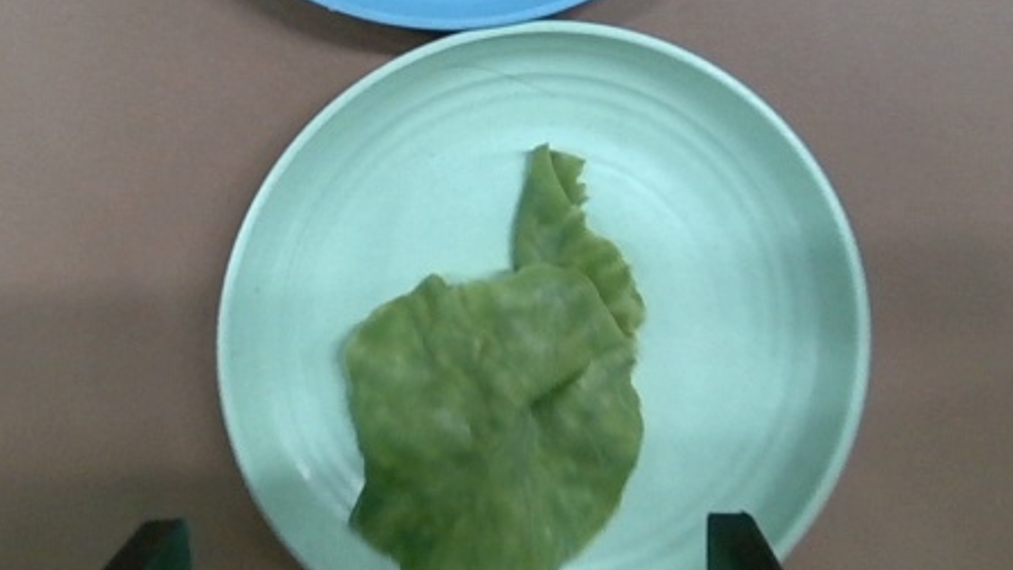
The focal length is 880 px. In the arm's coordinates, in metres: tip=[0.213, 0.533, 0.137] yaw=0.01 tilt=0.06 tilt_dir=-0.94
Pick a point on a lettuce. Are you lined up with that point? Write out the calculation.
Lettuce: pixel (500, 421)
Where the gripper would land: (459, 349)
Offset right in the image ≈ 0.013 m
Offset up in the image ≈ -0.022 m
Image right, in the arm's axes = (cos(yaw), sin(yaw)) = (cos(0.01), sin(0.01)) = (1.000, 0.010)
Image up, in the arm's axes = (-sin(yaw), cos(yaw)) = (-0.010, 1.000)
Move = offset right × image right + offset up × image up = 0.013 × (1.000, 0.010) + (-0.022) × (-0.010, 1.000) = (0.013, -0.022) m
Goal = tip + move = (0.213, 0.533) + (0.013, -0.022) = (0.226, 0.511) m
Distance to move = √(0.013² + (-0.022)²) = 0.026 m
Lined up (within 0.02 m)? 0.026 ≥ 0.02, so no
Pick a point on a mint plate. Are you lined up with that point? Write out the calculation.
Mint plate: pixel (756, 252)
Where the gripper would land: (459, 349)
Offset right in the image ≈ 0.094 m
Offset up in the image ≈ 0.025 m
Image right, in the arm's axes = (cos(yaw), sin(yaw)) = (cos(0.01), sin(0.01)) = (1.000, 0.010)
Image up, in the arm's axes = (-sin(yaw), cos(yaw)) = (-0.010, 1.000)
Move = offset right × image right + offset up × image up = 0.094 × (1.000, 0.010) + 0.025 × (-0.010, 1.000) = (0.094, 0.026) m
Goal = tip + move = (0.213, 0.533) + (0.094, 0.026) = (0.307, 0.559) m
Distance to move = √(0.094² + 0.026²) = 0.098 m
Lined up (within 0.02 m)? 0.098 ≥ 0.02, so no
